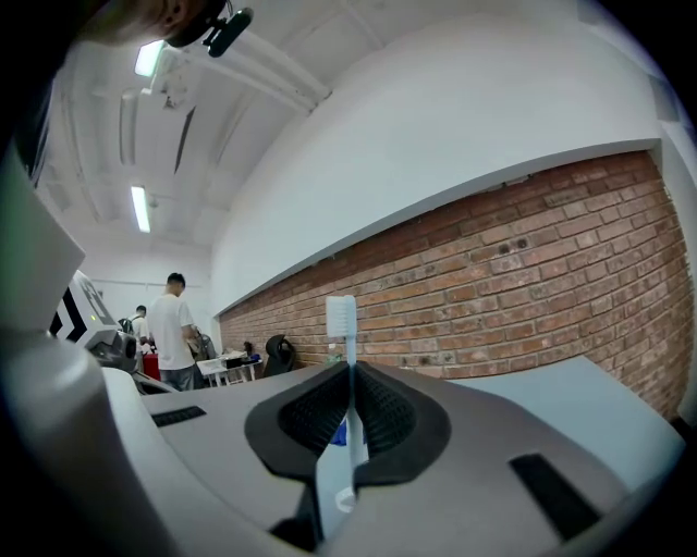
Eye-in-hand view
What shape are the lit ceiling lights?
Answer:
Long, thin rectangles
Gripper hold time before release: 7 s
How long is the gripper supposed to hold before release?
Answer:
It should hold for 7 s before release.
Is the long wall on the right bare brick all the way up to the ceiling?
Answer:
No, the upper part of it is plain white.
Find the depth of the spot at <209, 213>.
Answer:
roughly 252.7 cm
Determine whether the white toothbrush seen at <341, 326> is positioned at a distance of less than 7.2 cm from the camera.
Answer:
no
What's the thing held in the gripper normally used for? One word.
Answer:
Brushing
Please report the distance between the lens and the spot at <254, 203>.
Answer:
roughly 158.7 cm
